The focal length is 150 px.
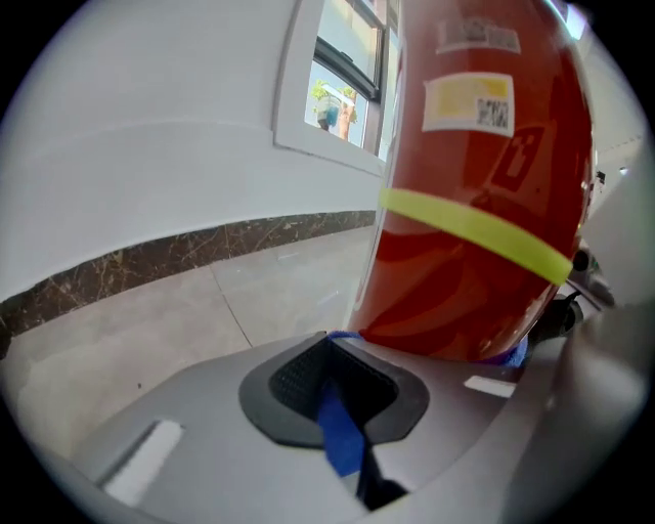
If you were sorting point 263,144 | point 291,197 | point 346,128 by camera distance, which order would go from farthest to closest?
point 346,128 → point 291,197 → point 263,144

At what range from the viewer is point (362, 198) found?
0.75 metres

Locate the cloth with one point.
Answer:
(337, 435)

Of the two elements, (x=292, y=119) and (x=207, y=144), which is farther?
(x=292, y=119)

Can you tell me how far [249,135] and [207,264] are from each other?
1.120ft

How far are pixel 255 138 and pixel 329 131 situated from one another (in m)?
0.31

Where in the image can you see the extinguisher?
(481, 204)

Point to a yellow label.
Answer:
(468,103)

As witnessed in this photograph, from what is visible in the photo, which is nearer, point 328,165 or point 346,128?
point 328,165

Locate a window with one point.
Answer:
(348,92)

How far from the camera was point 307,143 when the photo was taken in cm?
41.2

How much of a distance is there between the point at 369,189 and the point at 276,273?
671mm

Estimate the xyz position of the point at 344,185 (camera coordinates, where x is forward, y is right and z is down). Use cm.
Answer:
(61.2, 7.8, -30.7)

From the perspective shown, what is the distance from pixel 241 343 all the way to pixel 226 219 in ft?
0.98

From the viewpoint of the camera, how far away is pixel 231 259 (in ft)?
1.26

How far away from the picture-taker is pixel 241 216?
0.37 m

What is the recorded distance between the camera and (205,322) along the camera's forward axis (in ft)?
0.67

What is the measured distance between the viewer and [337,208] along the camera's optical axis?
25.02 inches

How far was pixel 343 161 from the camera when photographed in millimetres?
549

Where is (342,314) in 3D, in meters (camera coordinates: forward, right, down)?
(0.269, 0.030, 0.102)

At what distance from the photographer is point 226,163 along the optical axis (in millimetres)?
290
